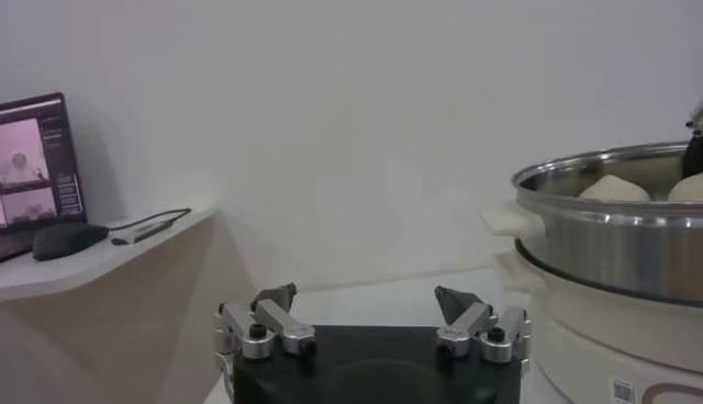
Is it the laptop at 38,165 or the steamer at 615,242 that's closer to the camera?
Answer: The steamer is in front.
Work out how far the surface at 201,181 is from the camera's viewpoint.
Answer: Depth: 713 mm.
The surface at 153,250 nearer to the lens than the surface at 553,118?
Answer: No.
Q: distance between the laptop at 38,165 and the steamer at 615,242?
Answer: About 904 mm, straight-line.
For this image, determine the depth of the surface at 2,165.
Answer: Around 693 mm.
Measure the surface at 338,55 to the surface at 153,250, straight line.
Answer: Estimated: 543 mm.
